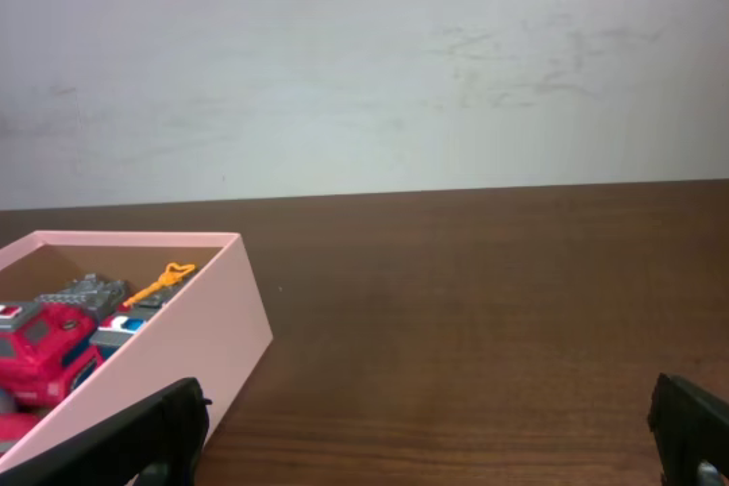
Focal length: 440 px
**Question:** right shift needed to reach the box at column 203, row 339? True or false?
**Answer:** False.

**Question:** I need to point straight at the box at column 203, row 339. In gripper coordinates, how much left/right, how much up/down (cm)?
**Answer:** Left: 13.9 centimeters and down: 10.4 centimeters.

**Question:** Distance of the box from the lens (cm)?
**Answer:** 28.2 centimeters.

